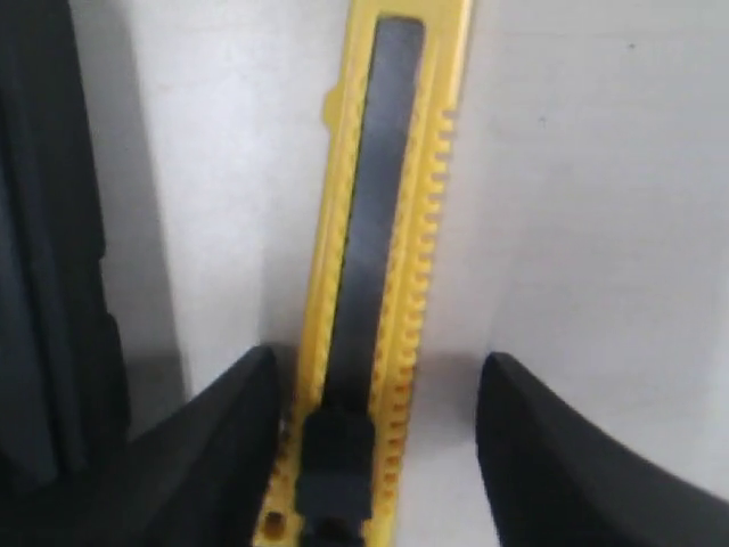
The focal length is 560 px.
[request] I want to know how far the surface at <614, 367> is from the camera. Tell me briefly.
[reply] Around 12.7 centimeters.
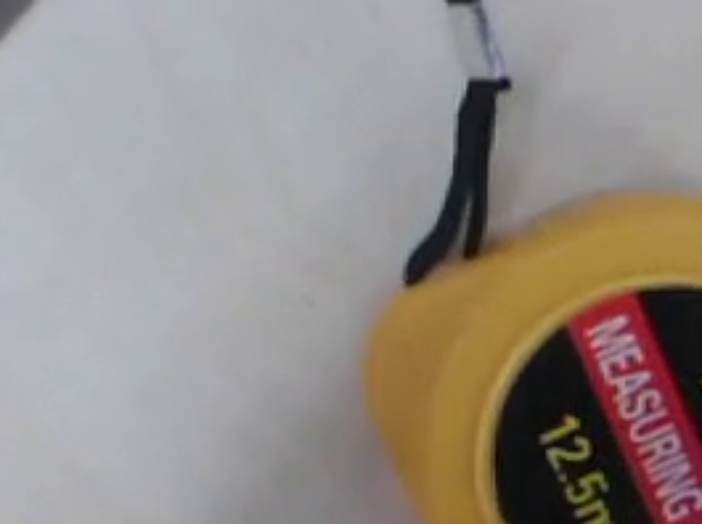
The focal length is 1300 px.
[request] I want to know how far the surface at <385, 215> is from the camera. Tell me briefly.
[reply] Around 17.1 centimeters.
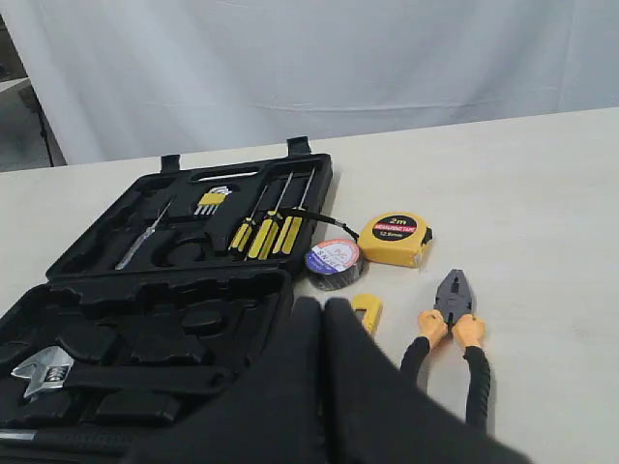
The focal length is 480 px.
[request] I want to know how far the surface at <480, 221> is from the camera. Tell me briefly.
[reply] Around 45.3 centimeters.
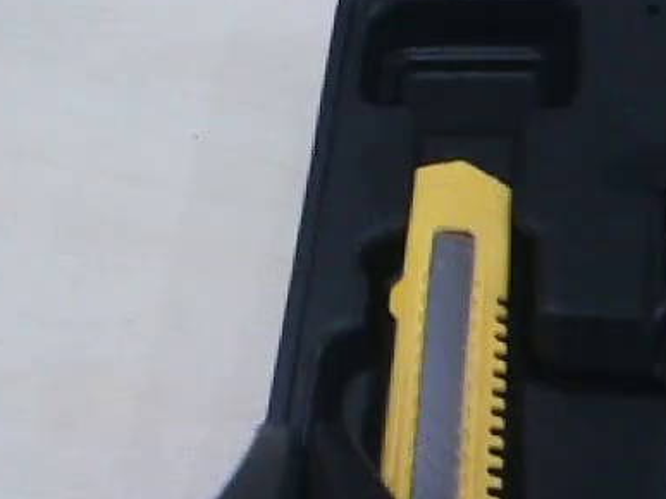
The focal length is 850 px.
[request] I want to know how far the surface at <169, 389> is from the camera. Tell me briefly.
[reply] Around 21.1 centimeters.
